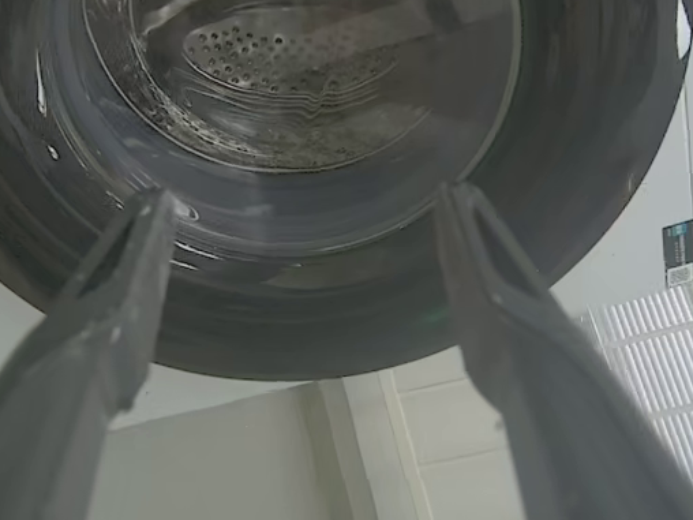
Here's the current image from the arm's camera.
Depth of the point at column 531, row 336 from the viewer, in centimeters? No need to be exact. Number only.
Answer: 8
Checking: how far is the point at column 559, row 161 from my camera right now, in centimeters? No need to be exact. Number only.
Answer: 44
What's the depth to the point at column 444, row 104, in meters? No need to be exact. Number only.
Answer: 0.48
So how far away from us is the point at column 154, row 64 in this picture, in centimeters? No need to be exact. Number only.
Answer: 49
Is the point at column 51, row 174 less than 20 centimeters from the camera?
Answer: no
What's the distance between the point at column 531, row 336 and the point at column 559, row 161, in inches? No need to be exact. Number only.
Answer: 16
